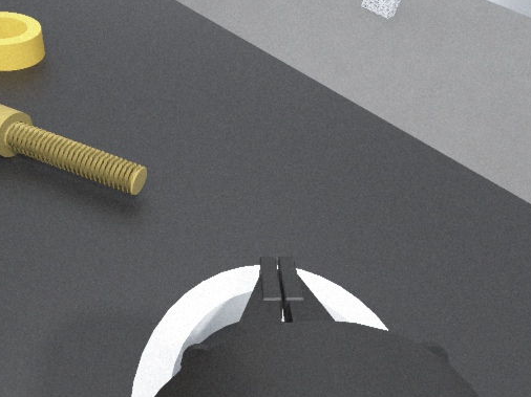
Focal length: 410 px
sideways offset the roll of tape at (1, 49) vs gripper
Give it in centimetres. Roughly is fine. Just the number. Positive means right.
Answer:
-17
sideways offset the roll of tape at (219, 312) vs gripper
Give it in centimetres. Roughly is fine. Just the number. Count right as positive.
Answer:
-2
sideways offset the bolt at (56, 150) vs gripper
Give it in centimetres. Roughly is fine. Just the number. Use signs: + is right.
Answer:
-11
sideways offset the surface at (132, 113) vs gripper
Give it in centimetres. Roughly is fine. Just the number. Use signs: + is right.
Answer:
-8
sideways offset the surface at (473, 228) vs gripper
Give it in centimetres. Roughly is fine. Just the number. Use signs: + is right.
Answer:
+13
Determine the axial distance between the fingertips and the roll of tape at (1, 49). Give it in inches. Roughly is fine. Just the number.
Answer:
6
